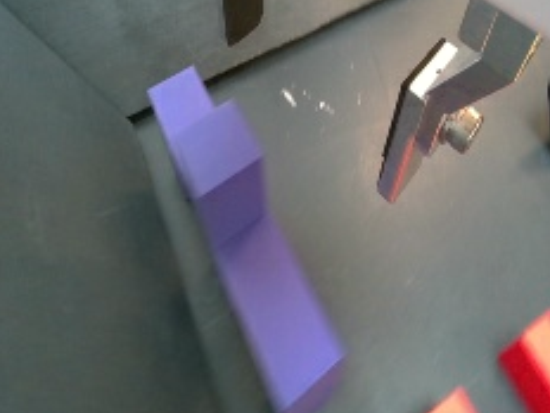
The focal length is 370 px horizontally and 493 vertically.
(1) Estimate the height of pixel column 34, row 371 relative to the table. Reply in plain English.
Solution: Relative to the table, the height of pixel column 34, row 371 is 7.2cm.
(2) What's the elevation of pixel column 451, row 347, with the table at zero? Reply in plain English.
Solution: Measured up from the table, pixel column 451, row 347 is at 0.0cm.
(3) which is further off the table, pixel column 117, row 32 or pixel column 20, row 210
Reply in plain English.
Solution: Of pixel column 117, row 32 and pixel column 20, row 210, pixel column 20, row 210 is higher.
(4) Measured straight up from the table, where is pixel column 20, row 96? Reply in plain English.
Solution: Relative to the table, the height of pixel column 20, row 96 is 6.7cm.
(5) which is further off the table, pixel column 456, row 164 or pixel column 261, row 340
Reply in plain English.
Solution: Of pixel column 456, row 164 and pixel column 261, row 340, pixel column 261, row 340 is higher.
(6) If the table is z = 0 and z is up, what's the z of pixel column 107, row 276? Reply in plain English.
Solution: Pixel column 107, row 276 is 4.3cm above the table.
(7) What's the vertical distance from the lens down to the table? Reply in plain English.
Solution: The lens's height over the table is 22.6cm.
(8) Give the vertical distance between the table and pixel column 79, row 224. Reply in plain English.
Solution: Pixel column 79, row 224 is 5.1cm above the table.
